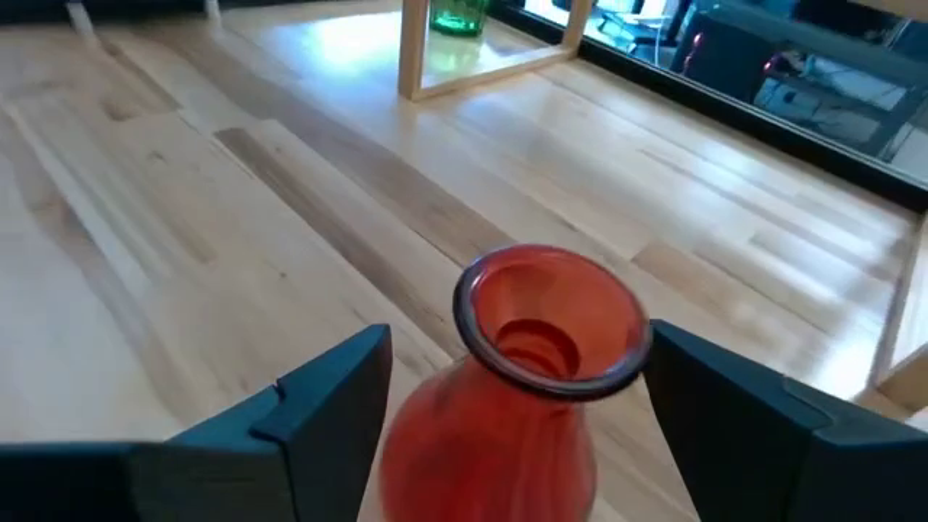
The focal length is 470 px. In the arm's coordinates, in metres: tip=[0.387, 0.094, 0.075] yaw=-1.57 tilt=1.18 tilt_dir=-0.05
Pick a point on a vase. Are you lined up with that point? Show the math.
Vase: at (487, 448)
Spot straight below the gripper: (518, 342)
Error right in the picture ≈ -0.008 m
Error up in the picture ≈ -0.026 m
Picture right, in the arm's axes = (cos(yaw), sin(yaw)) = (cos(-1.57), sin(-1.57)) = (0.001, -1.000)
Picture up, in the arm's axes = (-sin(yaw), cos(yaw)) = (1.000, 0.001)
Move = error right × picture right + error up × picture up = -0.008 × (0.001, -1.000) + (-0.026) × (1.000, 0.001) = (-0.026, 0.008) m
New position = tip + move = (0.387, 0.094) + (-0.026, 0.008) = (0.361, 0.102) m
Distance to move = √((-0.026)² + 0.008²) = 0.027 m
Lined up (within 0.02 m)? 0.027 ≥ 0.02, so no
